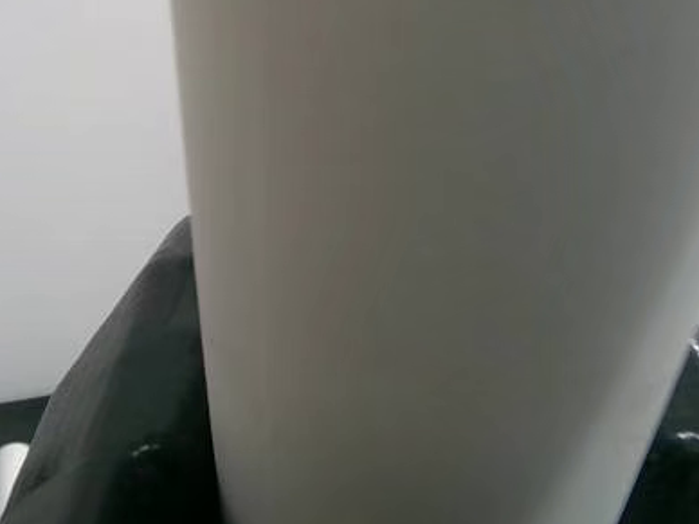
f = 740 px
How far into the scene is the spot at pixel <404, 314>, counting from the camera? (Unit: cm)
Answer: 5.8 centimeters
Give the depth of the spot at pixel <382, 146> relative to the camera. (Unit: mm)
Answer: 53 millimeters
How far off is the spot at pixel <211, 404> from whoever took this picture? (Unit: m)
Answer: 0.062 meters
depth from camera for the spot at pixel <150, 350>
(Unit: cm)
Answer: 6.4 centimeters
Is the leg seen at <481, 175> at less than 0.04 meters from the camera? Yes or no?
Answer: No
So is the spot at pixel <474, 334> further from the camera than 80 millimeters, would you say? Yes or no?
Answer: No
